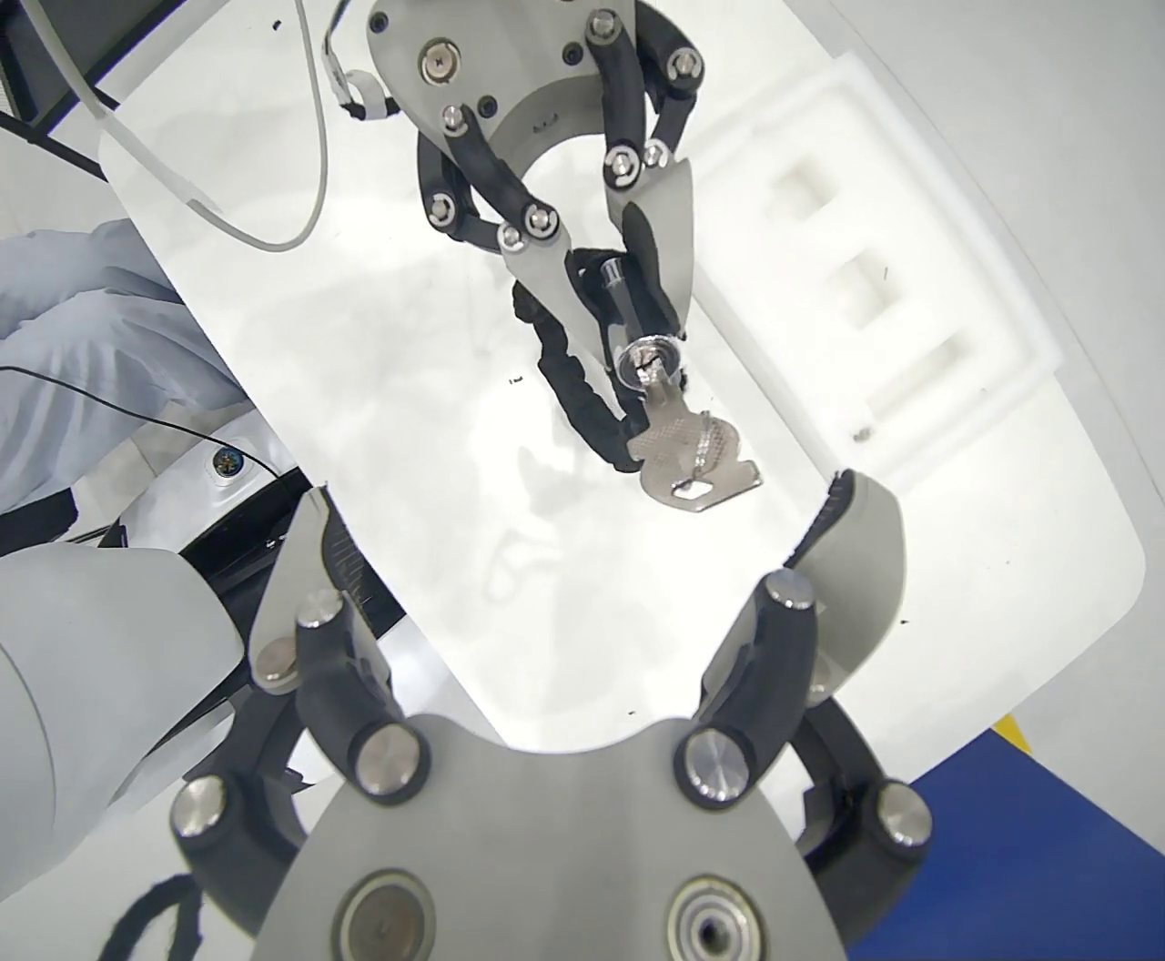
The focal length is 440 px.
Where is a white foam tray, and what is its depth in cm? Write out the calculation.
Position in the image: (856, 281)
Edges: (740, 359), (964, 197)
Apparent size = sqrt((964 - 740)**2 + (359 - 197)**2) = 276 px
Actual size ~ 22.1 cm
Depth = focal length * actual size / apparent size = 440 * 22.1 / 276 = 35.2 cm
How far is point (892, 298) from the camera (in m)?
0.337
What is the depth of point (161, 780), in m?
0.326
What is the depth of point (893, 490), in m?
0.341
